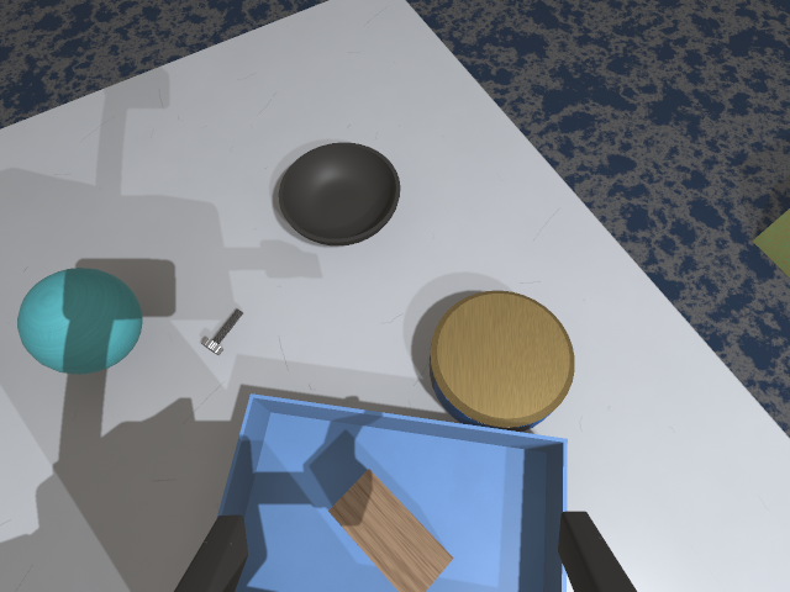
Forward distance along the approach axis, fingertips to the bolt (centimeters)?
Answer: Approximately 21.4 centimetres.
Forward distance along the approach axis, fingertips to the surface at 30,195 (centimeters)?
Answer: Approximately 30.7 centimetres.
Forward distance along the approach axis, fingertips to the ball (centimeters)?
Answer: Approximately 17.0 centimetres.
